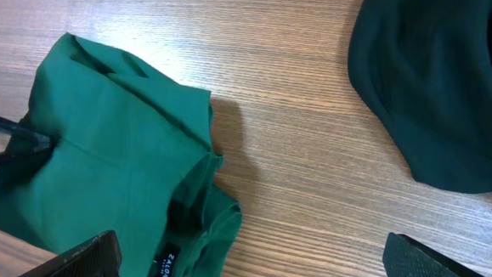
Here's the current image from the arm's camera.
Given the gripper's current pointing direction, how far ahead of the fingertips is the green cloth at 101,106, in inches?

6.9 inches

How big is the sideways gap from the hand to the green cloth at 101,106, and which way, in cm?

left: 14.8 centimeters

